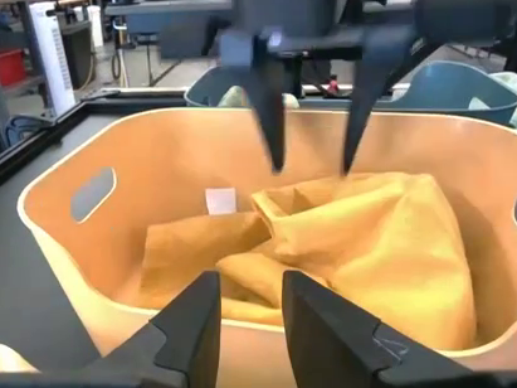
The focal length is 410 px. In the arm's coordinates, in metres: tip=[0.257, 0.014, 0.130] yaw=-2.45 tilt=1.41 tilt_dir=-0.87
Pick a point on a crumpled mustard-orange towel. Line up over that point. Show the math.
Crumpled mustard-orange towel: pixel (376, 248)
Going straight down, the gripper lands: below the picture
Error right in the picture ≈ 0.075 m
Error up in the picture ≈ 0.097 m
Picture right, in the arm's axes = (cos(yaw), sin(yaw)) = (cos(-2.45), sin(-2.45)) = (-0.770, -0.638)
Picture up, in the arm's axes = (-sin(yaw), cos(yaw)) = (0.638, -0.770)
Move = error right · picture right + error up · picture up = 0.075 · (-0.770, -0.638) + 0.097 · (0.638, -0.770) = (0.004, -0.123) m
Target = tip + move = (0.257, 0.014) + (0.004, -0.123) = (0.261, -0.109) m
Length of the move = √(0.004² + (-0.123)²) = 0.123 m
Already lined up (within 0.02 m)? 0.123 ≥ 0.02, so no
